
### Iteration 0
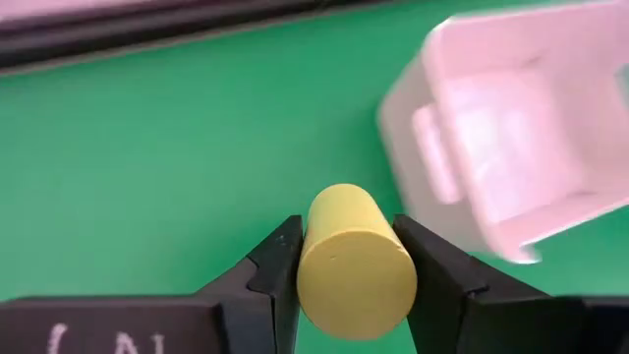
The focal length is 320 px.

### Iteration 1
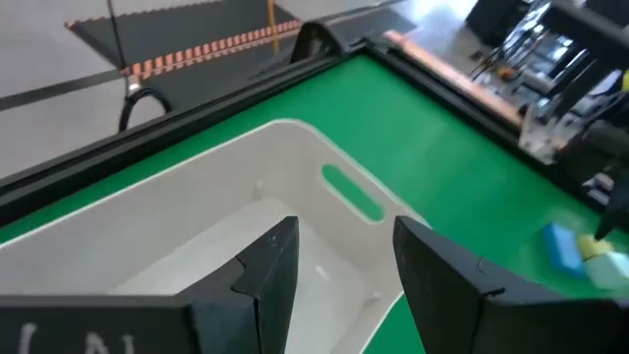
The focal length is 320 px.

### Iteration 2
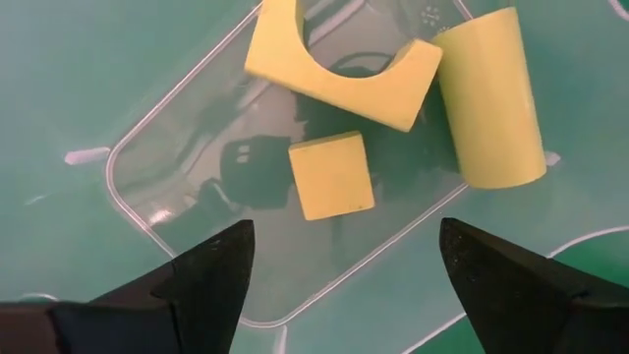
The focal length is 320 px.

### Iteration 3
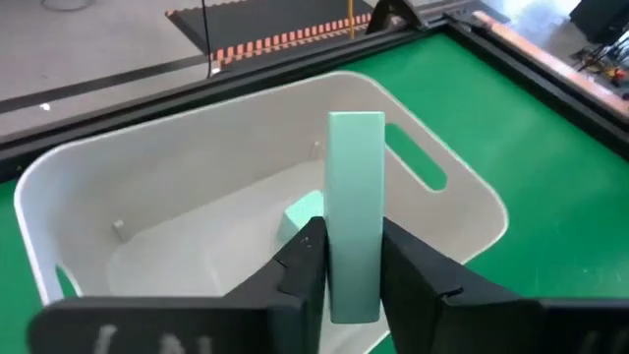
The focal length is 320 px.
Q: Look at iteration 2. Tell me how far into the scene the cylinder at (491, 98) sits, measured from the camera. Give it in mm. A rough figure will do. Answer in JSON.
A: {"value_mm": 107}
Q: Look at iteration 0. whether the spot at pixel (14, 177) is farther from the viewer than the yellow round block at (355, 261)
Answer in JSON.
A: {"value": true}
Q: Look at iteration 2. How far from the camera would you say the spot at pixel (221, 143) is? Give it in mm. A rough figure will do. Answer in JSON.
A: {"value_mm": 144}
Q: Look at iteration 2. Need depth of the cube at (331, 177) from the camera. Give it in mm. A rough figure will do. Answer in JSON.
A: {"value_mm": 129}
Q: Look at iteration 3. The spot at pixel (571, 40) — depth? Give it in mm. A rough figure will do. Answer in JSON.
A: {"value_mm": 3107}
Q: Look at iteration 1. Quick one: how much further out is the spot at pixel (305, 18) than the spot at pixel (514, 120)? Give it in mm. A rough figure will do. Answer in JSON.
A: {"value_mm": 2052}
